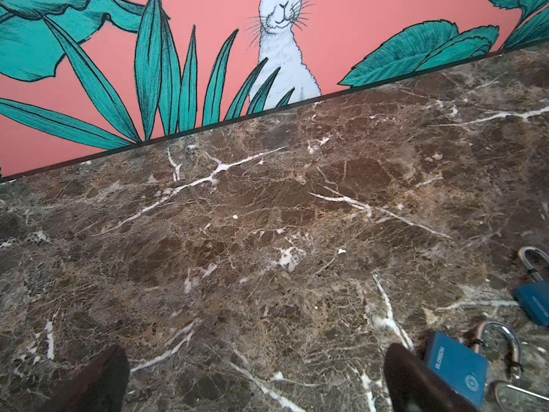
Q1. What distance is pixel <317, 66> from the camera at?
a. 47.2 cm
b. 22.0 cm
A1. a

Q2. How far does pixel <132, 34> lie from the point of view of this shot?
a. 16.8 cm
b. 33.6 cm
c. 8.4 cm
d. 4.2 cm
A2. b

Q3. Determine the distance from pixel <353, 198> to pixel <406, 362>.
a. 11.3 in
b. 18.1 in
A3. a

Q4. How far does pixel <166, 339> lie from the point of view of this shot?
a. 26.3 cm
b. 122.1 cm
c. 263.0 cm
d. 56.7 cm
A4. a

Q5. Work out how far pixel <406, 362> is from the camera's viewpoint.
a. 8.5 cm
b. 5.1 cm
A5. a

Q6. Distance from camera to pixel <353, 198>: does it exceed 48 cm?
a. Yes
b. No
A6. b

